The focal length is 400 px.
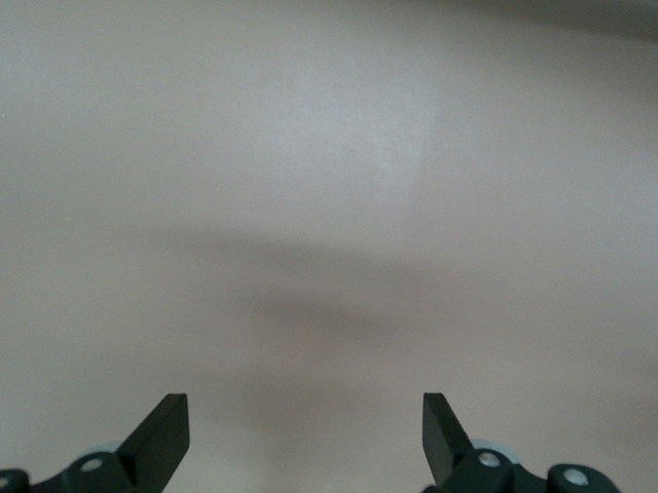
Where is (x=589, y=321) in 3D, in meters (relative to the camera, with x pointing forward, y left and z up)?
(0.596, -0.389, -0.107)

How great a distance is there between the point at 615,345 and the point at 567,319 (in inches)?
3.49

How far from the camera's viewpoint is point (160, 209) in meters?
0.57

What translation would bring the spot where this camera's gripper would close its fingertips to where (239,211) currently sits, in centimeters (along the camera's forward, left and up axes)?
(40.6, 12.3, 11.9)

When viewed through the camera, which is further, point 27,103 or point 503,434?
point 503,434

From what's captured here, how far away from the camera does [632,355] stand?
60.6 centimetres

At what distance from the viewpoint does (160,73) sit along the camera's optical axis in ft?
1.76

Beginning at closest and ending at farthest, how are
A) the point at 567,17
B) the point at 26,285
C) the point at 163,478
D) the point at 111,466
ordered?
the point at 111,466 < the point at 163,478 < the point at 567,17 < the point at 26,285

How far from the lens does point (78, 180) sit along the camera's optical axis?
1.848 ft

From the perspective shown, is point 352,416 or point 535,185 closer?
point 535,185

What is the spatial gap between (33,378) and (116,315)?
0.574ft

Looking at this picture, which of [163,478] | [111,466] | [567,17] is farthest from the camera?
[567,17]

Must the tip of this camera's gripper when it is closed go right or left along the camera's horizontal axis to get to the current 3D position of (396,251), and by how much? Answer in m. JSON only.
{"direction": "right", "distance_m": 0.103}

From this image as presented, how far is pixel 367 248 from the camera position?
1.898 feet

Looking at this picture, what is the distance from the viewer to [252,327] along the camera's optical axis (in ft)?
1.97

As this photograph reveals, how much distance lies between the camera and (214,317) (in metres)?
0.60

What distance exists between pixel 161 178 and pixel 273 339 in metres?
0.29

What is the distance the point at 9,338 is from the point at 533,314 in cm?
79.7

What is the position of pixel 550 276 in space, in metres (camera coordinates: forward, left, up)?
(0.584, -0.322, -0.038)

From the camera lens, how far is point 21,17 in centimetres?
52.5

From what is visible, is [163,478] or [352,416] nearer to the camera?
[163,478]

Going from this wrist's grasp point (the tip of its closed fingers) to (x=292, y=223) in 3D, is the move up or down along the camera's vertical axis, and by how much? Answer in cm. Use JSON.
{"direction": "up", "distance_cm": 10.2}

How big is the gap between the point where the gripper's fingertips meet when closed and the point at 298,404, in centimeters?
49.4

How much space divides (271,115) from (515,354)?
504 mm

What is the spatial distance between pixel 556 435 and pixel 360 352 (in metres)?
0.34

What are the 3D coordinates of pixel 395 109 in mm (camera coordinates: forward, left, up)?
(544, -86, 194)

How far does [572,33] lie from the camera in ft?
1.72
